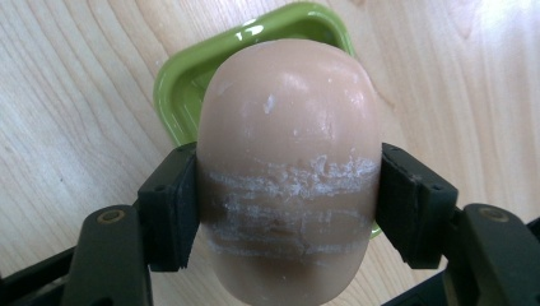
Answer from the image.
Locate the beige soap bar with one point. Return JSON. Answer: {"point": [289, 167]}
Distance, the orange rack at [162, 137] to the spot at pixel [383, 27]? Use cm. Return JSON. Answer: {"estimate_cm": null}
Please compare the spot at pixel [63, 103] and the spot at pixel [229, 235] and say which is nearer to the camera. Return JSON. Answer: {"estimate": "spot at pixel [229, 235]"}
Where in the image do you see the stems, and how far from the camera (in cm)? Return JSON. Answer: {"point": null, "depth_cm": null}
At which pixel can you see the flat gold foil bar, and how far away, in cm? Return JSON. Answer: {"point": null, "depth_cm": null}
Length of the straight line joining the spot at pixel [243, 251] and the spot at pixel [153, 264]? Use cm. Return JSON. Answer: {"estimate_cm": 2.4}
